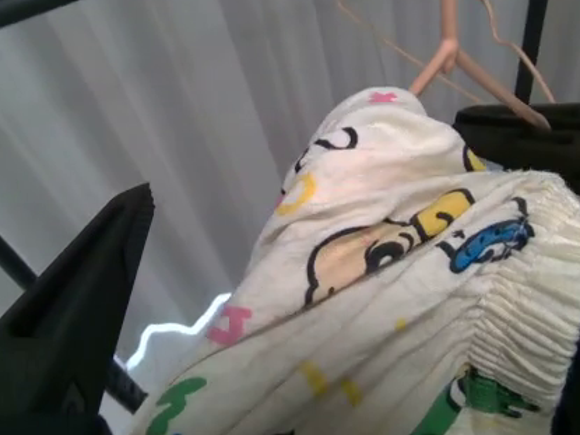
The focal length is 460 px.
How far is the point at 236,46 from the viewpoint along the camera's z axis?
1025mm

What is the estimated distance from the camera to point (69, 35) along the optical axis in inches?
34.27

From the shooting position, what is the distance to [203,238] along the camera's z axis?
4.543ft

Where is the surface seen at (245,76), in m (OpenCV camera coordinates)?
(-0.107, -0.339, 1.082)

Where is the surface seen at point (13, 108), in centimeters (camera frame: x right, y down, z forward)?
(-57.3, -22.6, 92.2)

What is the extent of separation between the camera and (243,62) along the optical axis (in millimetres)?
1056

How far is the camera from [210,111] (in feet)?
3.648

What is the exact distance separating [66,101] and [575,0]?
4.433 ft

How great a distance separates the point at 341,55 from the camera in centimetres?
114.4

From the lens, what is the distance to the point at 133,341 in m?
1.525

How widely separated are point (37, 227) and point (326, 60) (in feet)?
2.748

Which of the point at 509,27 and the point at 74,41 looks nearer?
the point at 74,41

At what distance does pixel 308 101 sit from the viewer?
3.938 feet

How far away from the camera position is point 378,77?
123.0cm

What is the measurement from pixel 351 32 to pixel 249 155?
0.410 m

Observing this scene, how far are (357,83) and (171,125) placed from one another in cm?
50.3

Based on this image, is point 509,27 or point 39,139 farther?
point 509,27

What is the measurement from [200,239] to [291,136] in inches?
16.57

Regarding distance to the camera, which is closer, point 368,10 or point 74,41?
point 74,41

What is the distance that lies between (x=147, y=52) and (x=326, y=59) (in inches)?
17.13

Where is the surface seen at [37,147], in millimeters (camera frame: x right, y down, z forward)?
(-567, -157, 1003)
